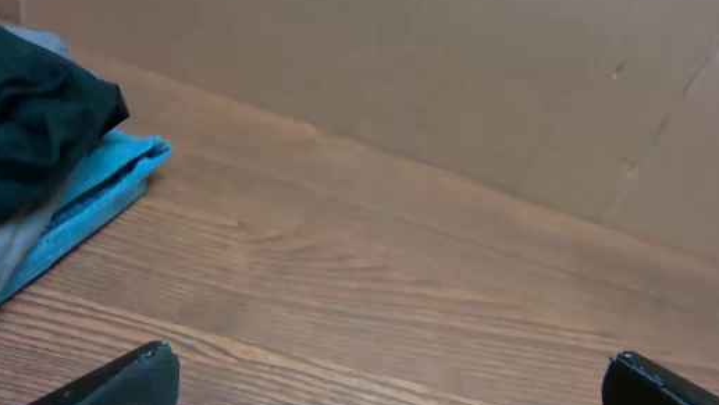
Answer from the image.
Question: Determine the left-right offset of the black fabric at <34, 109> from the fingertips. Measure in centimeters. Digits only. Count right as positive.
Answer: -19.6

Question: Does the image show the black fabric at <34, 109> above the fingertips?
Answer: yes

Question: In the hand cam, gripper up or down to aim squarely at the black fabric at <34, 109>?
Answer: up

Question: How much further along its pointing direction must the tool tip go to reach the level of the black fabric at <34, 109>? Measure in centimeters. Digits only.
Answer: 17.1

